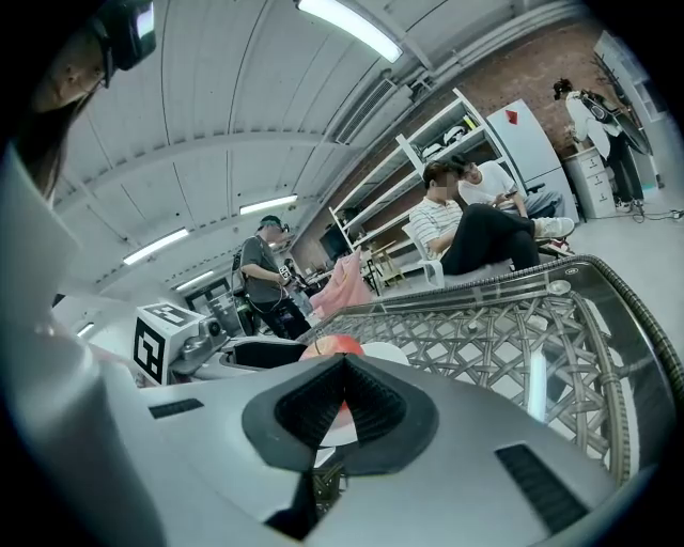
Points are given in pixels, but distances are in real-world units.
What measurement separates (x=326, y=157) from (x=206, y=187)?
2221 millimetres

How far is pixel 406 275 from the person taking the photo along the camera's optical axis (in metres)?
2.975

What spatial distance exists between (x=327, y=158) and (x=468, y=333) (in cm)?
364.4

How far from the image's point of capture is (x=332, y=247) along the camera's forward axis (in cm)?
429.7

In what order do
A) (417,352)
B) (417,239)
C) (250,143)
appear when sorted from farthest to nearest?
(250,143), (417,239), (417,352)

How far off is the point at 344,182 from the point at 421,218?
3.140 meters

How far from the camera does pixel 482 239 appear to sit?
599 mm

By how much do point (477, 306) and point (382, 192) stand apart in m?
3.291

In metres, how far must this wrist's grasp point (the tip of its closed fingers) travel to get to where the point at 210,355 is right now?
0.153

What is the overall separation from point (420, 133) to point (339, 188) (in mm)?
2414

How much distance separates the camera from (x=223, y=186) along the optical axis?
2.085 meters

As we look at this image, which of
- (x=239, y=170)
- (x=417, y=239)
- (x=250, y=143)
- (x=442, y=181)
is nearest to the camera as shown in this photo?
(x=442, y=181)

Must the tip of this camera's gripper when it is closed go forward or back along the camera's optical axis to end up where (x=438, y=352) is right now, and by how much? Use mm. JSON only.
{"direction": "forward", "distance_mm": 59}

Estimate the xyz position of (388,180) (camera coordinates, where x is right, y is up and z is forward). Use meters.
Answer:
(0.818, 1.792, 2.762)

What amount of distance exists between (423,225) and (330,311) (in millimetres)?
1025

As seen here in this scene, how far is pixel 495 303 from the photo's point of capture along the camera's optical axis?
180 millimetres

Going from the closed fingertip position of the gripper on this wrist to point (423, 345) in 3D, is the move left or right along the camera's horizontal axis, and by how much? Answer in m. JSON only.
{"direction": "right", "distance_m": 0.110}

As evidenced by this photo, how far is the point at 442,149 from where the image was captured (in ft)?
5.165

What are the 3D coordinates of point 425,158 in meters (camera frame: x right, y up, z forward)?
(1.072, 1.543, 1.751)

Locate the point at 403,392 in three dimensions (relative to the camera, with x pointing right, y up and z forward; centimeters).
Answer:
(3.1, -6.3, 7.2)

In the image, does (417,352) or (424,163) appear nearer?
(417,352)

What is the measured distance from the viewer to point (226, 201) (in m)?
2.442

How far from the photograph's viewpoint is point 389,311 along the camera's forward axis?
34.5cm

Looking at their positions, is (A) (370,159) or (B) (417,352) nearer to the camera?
(B) (417,352)

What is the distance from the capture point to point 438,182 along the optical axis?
2.860 feet

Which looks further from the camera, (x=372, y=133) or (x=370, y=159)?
(x=370, y=159)

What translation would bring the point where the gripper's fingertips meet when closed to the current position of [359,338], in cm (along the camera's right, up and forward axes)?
(3.6, -7.6, 20.7)
